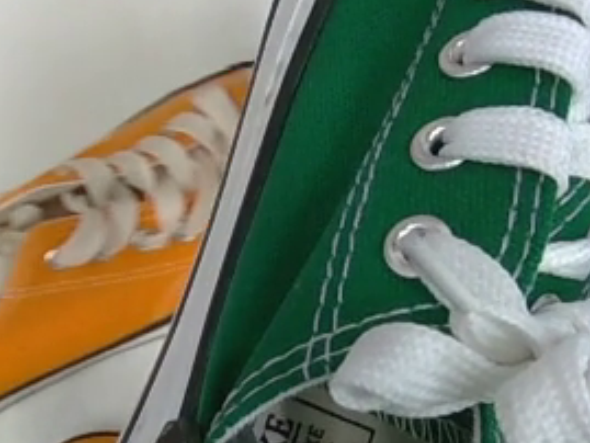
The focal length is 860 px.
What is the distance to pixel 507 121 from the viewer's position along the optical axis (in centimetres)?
13.7

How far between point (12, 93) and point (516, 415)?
316 mm

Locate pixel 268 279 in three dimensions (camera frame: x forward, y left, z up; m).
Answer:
(0.138, 0.004, -0.009)

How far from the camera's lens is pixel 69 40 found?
38.8 centimetres

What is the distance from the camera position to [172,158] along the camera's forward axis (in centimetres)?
31.7

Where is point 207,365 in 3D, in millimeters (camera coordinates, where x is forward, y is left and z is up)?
(130, 14, -22)

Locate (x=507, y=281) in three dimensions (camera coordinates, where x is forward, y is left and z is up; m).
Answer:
(0.126, -0.030, -0.009)

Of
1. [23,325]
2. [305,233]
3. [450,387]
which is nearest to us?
[450,387]

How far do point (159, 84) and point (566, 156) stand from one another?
276 millimetres

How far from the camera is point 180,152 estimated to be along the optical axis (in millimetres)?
319

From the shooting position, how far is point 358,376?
0.387 ft

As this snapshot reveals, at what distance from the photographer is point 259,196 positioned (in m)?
0.15

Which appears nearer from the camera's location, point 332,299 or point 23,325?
point 332,299

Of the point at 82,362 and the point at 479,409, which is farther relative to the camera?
the point at 82,362

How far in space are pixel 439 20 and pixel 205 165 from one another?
18.3 centimetres

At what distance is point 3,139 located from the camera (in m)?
0.37

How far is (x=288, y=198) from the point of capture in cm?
14.3

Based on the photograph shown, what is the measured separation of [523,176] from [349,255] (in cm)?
2.9

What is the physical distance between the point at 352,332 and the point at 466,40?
5.2 centimetres

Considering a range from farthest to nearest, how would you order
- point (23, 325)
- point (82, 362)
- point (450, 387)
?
point (82, 362), point (23, 325), point (450, 387)

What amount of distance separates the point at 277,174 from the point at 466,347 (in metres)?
0.04

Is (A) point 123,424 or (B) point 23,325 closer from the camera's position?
(B) point 23,325

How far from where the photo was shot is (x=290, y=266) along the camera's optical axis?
138 mm
